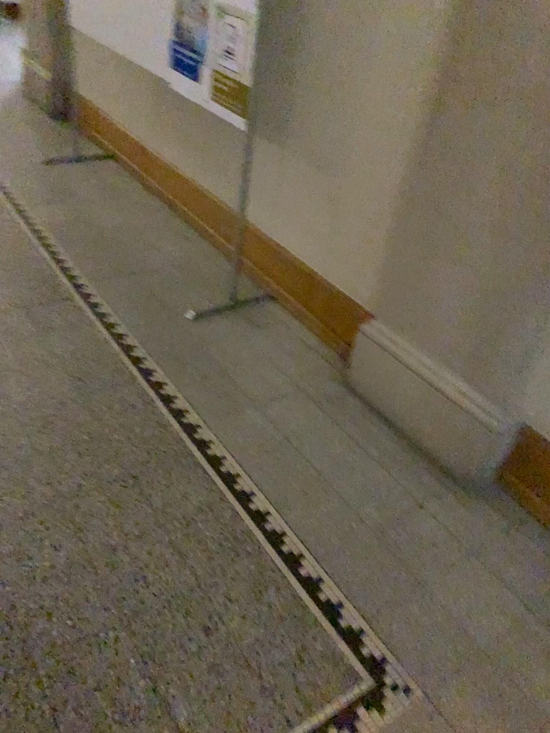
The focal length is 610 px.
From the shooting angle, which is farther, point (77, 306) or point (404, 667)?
point (77, 306)

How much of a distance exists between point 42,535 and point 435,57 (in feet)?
5.37

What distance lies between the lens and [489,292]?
1.67 metres

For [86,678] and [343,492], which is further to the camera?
[343,492]

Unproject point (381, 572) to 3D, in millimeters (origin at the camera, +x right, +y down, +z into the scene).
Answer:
(282, 564, 1596)

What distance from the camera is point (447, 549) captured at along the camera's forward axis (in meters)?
1.69

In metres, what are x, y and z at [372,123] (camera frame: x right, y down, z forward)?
(0.33, -0.78, 2.01)

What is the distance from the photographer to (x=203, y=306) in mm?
2520

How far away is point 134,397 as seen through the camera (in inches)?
79.4

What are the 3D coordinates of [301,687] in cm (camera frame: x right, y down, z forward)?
(6, 72, 133)

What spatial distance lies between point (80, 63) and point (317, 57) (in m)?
2.33

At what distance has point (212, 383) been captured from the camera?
2.13 m

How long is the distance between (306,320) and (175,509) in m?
1.10

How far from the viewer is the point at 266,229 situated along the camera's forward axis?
2650mm

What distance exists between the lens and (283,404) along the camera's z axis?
2100 mm

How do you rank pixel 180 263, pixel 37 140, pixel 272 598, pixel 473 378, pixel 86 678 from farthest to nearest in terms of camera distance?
pixel 37 140 → pixel 180 263 → pixel 473 378 → pixel 272 598 → pixel 86 678

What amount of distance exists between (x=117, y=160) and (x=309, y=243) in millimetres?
1828

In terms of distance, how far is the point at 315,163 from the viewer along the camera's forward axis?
90.4 inches

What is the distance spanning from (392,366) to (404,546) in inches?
23.5

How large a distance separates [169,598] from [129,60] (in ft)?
7.78

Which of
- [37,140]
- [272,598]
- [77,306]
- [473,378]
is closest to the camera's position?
[272,598]

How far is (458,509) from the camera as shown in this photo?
182cm

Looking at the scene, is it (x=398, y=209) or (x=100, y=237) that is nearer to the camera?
(x=398, y=209)
